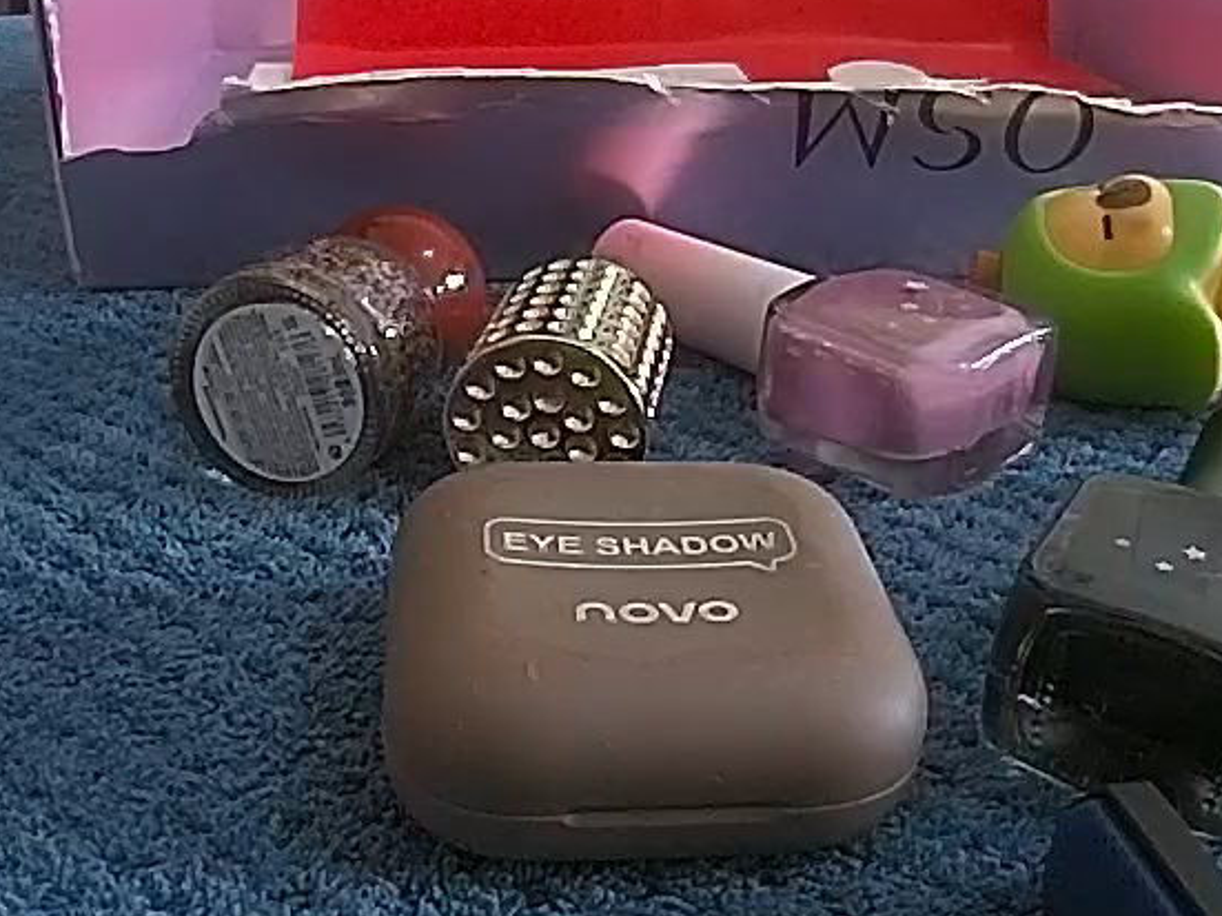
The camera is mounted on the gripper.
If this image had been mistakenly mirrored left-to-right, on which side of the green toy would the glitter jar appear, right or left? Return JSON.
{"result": "right"}
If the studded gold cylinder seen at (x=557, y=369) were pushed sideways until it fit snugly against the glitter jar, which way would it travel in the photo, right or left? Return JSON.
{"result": "left"}
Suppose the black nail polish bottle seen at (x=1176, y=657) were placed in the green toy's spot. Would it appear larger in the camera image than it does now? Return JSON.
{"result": "no"}
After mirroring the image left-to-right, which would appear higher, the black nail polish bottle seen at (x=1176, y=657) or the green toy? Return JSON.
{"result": "the green toy"}
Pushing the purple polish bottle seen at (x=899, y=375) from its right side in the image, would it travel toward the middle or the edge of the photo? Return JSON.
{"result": "the middle"}
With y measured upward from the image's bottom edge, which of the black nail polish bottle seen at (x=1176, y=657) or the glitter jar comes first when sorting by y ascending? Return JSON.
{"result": "the black nail polish bottle"}
